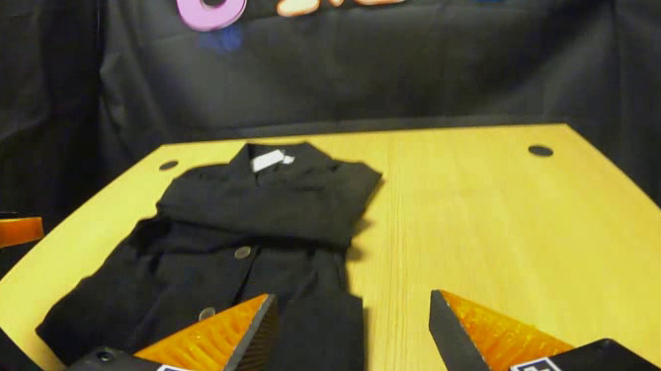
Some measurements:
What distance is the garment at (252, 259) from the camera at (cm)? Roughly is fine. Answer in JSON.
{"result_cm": 38}

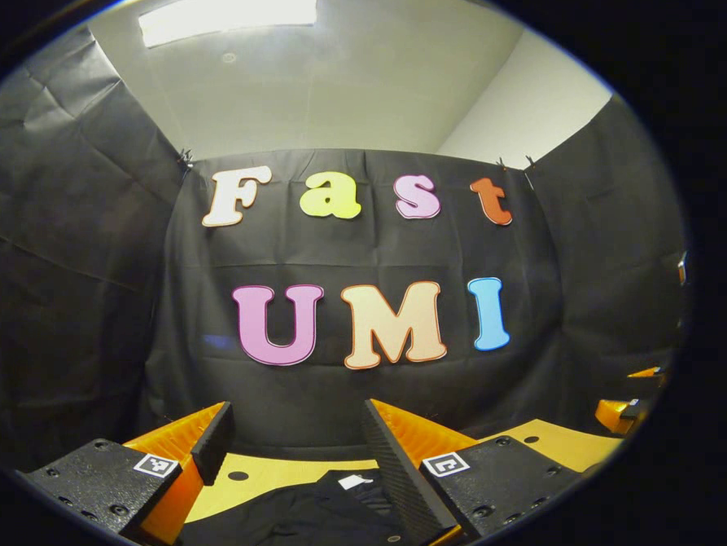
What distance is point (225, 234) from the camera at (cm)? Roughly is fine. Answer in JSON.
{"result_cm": 86}

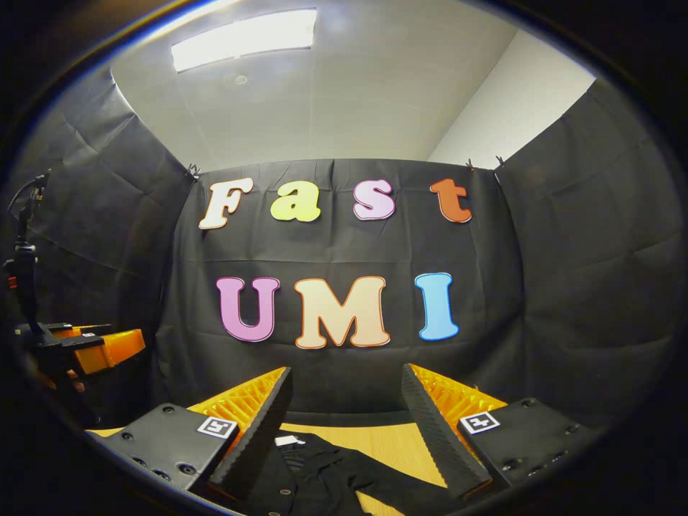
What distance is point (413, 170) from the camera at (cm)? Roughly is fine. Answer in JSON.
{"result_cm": 111}

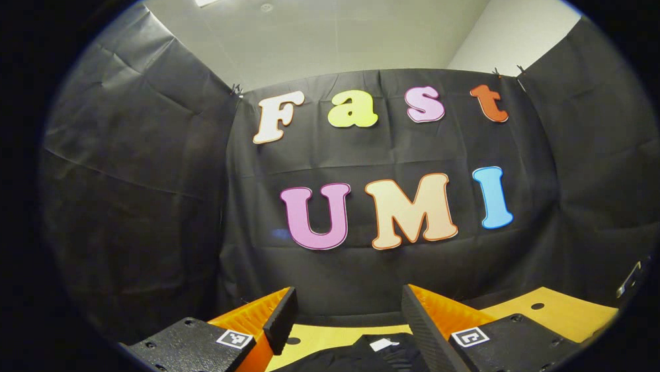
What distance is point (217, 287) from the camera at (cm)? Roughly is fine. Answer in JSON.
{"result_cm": 75}

